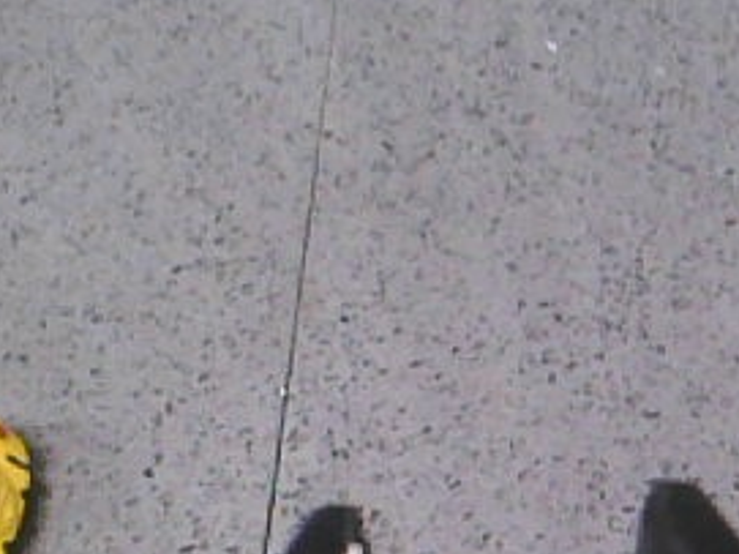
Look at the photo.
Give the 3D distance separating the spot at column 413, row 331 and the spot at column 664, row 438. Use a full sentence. The vector from the spot at column 413, row 331 to the spot at column 664, row 438 has a length of 0.065 meters.
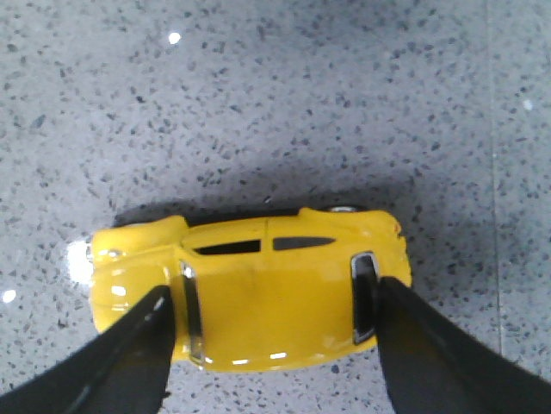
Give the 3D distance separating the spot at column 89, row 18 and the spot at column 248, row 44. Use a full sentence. The vector from the spot at column 89, row 18 to the spot at column 248, row 44 has a length of 0.053 meters.
